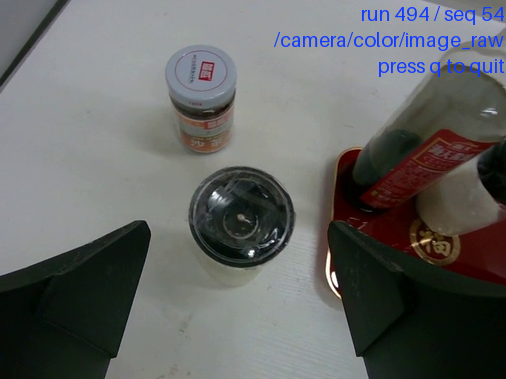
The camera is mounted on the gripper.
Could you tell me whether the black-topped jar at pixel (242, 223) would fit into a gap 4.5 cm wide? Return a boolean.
False

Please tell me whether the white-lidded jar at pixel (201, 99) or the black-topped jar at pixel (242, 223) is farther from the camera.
The more distant is the white-lidded jar.

